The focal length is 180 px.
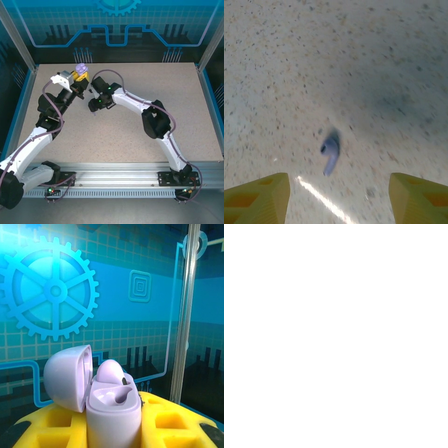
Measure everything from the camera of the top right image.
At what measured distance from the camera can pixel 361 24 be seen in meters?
0.146

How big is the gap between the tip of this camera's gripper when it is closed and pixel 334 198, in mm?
72

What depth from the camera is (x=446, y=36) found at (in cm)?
13.0

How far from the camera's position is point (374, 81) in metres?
0.144

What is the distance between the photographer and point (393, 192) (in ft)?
0.283

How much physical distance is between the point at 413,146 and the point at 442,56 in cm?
6.9

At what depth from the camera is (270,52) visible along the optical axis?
16.9cm

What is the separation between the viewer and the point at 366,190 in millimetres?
146

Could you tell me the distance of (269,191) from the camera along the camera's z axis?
7.1 cm

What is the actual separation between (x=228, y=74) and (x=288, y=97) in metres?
0.072

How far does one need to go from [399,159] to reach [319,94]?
8.3 cm

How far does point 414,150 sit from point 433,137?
0.055 feet

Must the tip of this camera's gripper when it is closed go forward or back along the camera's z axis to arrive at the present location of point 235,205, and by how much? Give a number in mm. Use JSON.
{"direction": "back", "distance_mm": 22}

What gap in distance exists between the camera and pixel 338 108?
0.152 metres

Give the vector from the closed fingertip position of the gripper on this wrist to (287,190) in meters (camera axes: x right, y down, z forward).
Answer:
(-0.026, 0.004, -0.002)

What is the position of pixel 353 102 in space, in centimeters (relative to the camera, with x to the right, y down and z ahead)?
(1.4, -0.8, 14.9)

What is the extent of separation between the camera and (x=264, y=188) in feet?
0.240

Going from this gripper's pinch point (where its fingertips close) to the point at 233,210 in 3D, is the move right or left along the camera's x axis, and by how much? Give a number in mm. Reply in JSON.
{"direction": "left", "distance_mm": 35}

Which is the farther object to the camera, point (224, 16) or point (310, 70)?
point (224, 16)

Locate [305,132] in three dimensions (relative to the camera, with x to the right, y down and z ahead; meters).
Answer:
(-0.026, 0.018, 0.160)

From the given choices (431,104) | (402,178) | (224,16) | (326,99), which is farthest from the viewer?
(224,16)

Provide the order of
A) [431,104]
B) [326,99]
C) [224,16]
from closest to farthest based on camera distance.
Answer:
[431,104] < [326,99] < [224,16]

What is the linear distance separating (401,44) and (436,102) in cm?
5.1

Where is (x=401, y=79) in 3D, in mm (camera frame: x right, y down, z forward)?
(50, -25, 139)

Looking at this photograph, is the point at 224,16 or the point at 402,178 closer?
the point at 402,178

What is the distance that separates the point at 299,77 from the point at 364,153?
0.085 metres

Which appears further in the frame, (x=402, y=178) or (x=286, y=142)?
(x=286, y=142)
